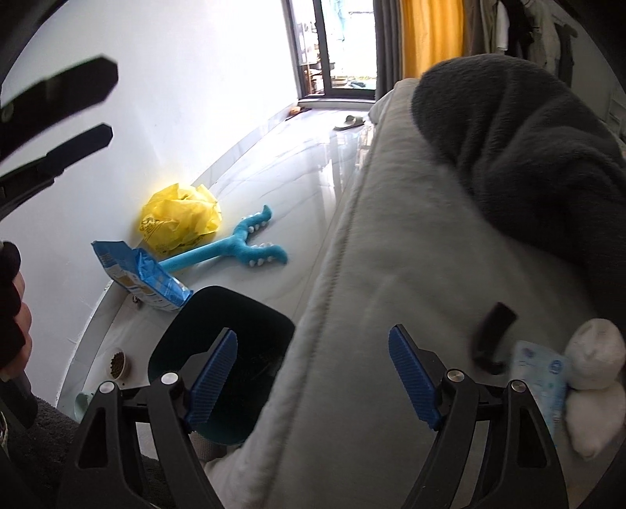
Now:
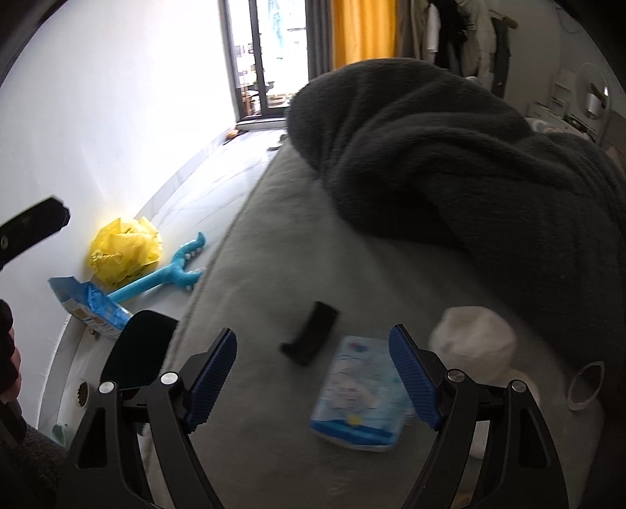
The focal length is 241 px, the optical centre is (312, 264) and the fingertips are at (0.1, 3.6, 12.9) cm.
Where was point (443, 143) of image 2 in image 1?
[596, 165]
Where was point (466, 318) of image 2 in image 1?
[602, 329]
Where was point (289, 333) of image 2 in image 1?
[466, 335]
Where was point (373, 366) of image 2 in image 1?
[537, 371]
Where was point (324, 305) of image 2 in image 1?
[505, 307]
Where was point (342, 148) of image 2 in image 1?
[499, 140]
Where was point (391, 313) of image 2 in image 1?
[539, 319]
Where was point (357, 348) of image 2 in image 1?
[528, 353]
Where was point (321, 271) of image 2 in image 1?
[479, 268]
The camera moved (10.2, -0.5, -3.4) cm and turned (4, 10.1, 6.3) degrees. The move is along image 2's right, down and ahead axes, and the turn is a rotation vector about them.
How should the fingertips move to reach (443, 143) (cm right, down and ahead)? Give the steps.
Match in image 1: (596, 165)
Lens distortion: too large to triangulate
Depth by eye ≈ 14.8 cm
Right of the camera ≈ 10.0 cm
Down from the camera ≈ -9.2 cm
From the fingertips = (right, down, depth) - fingertips = (10.0, -9.2, 14.8) - (0.1, 3.6, 12.9) = (9.9, -12.8, 1.9) cm
If I closed now, would that point be between the fingertips? no
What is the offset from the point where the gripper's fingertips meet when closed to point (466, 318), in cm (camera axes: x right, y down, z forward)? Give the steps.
Match in image 1: (602, 329)
Lens distortion: too large to triangulate
Depth by eye ≈ 13.0 cm
Right of the camera ≈ 10.0 cm
Down from the camera ≈ 3.5 cm
From the fingertips = (right, down, depth) - fingertips = (10.0, 3.5, 13.0) - (0.1, 3.6, 12.9) = (9.9, -0.1, 0.1) cm
If I closed now, would that point be between the fingertips? no
